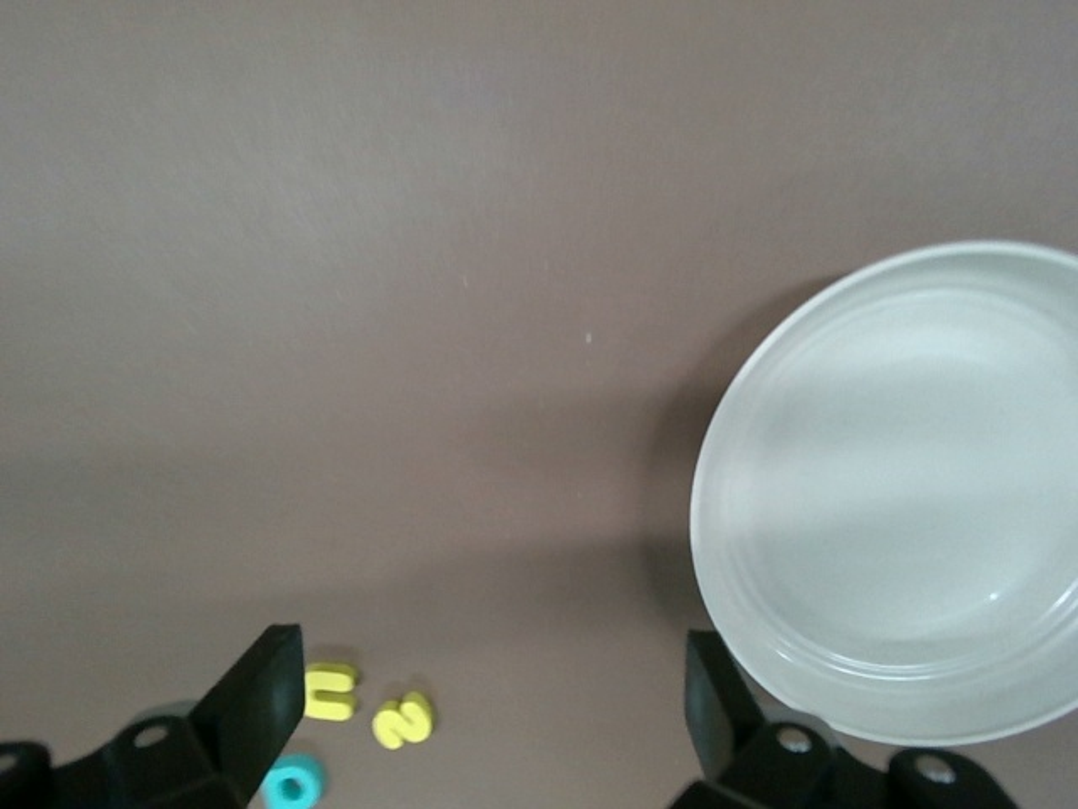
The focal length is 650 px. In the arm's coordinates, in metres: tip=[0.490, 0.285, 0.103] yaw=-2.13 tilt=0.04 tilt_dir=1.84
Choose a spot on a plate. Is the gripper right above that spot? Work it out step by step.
Plate: at (885, 484)
Spot straight below the gripper: (522, 510)
Gap right in the picture: about 0.149 m
Gap up in the picture: about 0.011 m
Picture right, in the arm's axes = (cos(yaw), sin(yaw)) = (cos(-2.13), sin(-2.13)) = (-0.531, -0.848)
Picture up, in the arm's axes = (-sin(yaw), cos(yaw)) = (0.848, -0.531)
Move = gap right * picture right + gap up * picture up = 0.149 * (-0.531, -0.848) + 0.011 * (0.848, -0.531) = (-0.070, -0.132) m
Goal = tip + move = (0.490, 0.285) + (-0.070, -0.132) = (0.420, 0.153) m
Distance to move = sqrt((-0.070)^2 + (-0.132)^2) = 0.149 m
Lined up (within 0.02 m)? 0.149 >= 0.02, so no
